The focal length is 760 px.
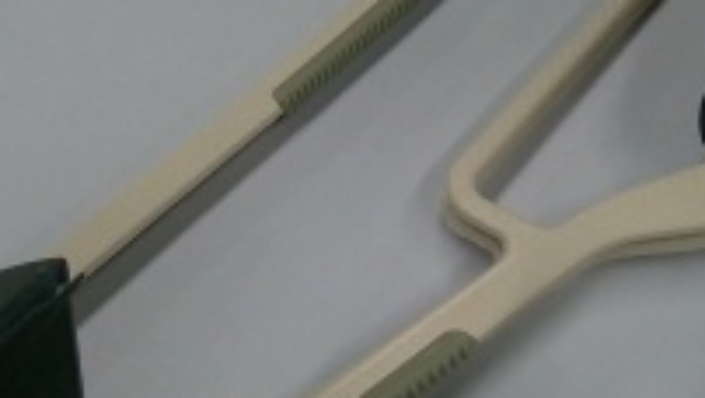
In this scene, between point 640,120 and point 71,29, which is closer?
point 640,120

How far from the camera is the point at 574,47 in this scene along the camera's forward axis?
0.197 m

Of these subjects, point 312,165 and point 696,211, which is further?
point 312,165

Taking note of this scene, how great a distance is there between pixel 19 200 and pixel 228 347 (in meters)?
0.067

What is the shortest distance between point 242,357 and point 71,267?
0.045 meters

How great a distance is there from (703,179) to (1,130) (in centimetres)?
17.0

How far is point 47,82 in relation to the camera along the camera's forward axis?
204 mm

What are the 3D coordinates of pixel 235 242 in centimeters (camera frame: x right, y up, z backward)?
(-2.7, -1.0, -17.1)

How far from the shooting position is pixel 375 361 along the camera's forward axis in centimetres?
14.9

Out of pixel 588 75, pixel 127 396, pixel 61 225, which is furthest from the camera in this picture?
pixel 588 75

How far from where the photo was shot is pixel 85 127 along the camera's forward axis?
19.4cm

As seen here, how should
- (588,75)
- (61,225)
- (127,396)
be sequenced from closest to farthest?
(127,396) → (61,225) → (588,75)

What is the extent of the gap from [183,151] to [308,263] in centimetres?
4.5

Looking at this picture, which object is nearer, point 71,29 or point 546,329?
point 546,329

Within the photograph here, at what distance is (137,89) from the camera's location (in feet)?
0.661

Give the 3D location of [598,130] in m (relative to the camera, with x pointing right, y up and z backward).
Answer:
(0.059, 0.016, -0.185)

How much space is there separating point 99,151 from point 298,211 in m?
0.055

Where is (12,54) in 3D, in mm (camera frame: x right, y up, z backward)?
(-95, 40, -212)

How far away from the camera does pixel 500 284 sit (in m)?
0.157

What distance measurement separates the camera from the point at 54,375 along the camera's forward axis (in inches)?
3.31

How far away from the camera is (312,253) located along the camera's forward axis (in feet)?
0.554

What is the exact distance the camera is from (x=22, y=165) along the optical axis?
0.188 meters

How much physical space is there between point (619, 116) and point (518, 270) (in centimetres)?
5.4
